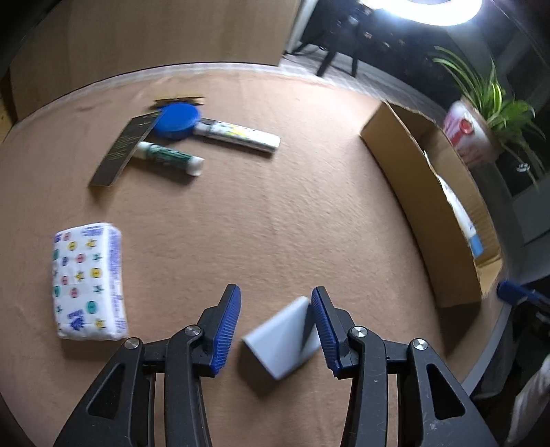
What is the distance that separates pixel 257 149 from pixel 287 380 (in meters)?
0.20

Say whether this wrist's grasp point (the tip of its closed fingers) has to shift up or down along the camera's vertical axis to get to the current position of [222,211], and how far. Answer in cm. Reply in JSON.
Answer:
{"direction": "up", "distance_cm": 5.2}

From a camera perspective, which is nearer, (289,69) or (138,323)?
(138,323)

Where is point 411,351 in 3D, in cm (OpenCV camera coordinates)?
(5.3, 4.6, 6.1)

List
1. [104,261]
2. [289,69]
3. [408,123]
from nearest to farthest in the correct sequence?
[104,261]
[408,123]
[289,69]

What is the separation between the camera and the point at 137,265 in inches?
4.97

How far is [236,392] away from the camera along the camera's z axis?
0.368 ft

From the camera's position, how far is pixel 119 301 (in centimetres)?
10.4

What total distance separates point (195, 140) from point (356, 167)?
17.7 cm

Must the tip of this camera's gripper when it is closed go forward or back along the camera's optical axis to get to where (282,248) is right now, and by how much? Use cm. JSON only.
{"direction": "forward", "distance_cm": 3.1}

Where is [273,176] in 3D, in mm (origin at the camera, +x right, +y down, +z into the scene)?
(-3, -52, 186)

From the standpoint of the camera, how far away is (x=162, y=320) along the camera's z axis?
0.388 feet

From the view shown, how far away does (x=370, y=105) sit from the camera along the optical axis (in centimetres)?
32.1

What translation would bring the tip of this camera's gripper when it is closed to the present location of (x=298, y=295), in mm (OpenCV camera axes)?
(16, 10, 21)

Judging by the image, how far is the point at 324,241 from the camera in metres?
0.17

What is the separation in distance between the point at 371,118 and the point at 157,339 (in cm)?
32.3

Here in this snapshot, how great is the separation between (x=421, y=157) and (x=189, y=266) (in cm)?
24.2

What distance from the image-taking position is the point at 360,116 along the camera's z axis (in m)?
0.28

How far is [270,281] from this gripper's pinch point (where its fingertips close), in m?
0.02

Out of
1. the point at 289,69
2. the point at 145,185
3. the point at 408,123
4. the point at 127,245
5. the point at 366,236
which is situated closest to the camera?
the point at 127,245

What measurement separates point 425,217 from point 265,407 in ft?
0.77

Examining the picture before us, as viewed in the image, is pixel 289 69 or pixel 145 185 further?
pixel 289 69

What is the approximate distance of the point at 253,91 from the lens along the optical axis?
0.23 meters

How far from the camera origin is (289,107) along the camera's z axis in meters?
0.24

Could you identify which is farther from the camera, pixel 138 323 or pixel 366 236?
pixel 366 236

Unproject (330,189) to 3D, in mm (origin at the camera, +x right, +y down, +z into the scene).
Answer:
(52, -43, 199)

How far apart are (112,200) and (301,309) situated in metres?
0.17
